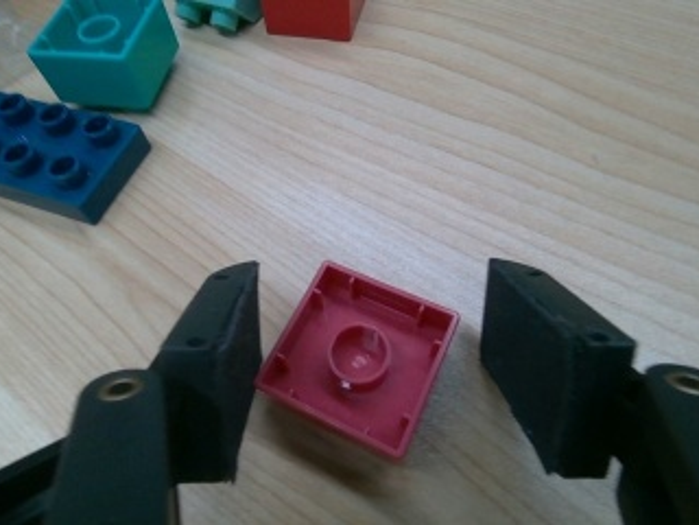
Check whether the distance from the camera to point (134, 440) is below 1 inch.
no
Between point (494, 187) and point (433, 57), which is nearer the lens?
point (494, 187)
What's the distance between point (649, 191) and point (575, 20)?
roughly 3.0 inches
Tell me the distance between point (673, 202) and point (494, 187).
roughly 1.8 inches
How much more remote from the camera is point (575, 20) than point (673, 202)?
roughly 1.6 inches
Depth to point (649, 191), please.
roughly 5.1 inches
